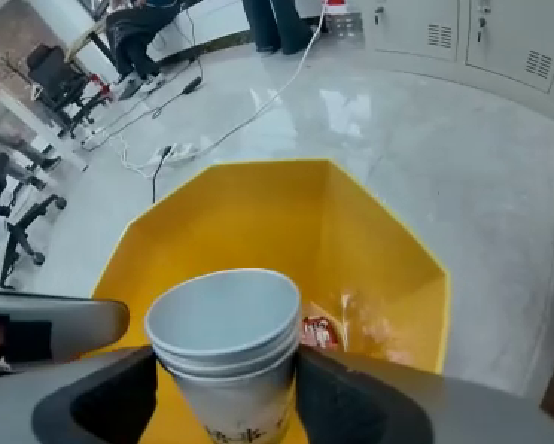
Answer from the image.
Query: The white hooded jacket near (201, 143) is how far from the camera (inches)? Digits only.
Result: no white hooded jacket in this image
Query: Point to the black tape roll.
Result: not in view
